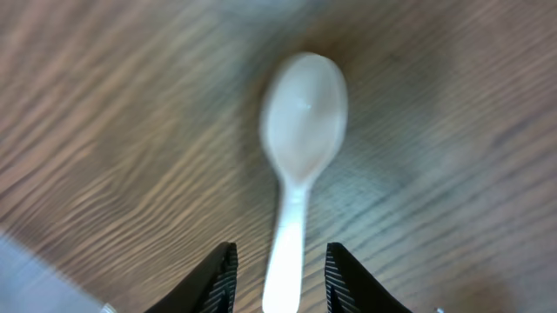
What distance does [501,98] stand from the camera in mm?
114

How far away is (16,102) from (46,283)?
0.133m

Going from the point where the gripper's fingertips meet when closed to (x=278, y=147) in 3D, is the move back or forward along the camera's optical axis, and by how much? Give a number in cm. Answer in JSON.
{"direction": "forward", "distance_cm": 3.4}

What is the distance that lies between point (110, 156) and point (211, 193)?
0.055 meters

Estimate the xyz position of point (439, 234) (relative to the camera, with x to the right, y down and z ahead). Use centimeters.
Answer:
(8.5, 4.1, 14.6)

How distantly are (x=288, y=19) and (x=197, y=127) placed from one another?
6.2 centimetres

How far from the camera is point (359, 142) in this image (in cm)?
12.8

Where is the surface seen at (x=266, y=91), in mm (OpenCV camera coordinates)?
(-4, -27, 122)

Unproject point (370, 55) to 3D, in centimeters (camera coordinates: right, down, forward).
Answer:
(3.7, -4.0, 11.2)

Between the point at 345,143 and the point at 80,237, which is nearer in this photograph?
the point at 345,143

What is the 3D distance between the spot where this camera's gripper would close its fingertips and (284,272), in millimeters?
80

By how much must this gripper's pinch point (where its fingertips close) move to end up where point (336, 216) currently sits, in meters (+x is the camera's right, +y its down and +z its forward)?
(0.032, -0.003, 0.052)

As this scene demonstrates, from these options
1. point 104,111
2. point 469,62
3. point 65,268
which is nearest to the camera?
point 469,62

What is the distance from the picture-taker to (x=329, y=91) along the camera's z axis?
0.381 feet

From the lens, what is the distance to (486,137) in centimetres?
12.1

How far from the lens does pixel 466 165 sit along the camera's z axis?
12.8 cm

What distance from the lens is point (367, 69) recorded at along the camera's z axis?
11.4 cm

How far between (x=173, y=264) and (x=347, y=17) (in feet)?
0.543

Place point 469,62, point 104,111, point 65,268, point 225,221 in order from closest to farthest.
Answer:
point 469,62
point 104,111
point 225,221
point 65,268

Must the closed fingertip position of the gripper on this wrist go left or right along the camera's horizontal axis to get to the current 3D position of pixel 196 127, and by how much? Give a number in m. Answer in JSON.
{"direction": "left", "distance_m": 0.037}

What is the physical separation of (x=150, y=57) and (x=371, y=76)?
9.3cm

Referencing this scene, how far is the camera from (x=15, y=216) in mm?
170

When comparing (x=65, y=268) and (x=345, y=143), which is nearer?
(x=345, y=143)

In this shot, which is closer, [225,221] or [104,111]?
[104,111]

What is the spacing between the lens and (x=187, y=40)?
116mm

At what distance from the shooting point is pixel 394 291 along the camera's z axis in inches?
6.57

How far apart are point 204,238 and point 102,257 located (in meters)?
0.073
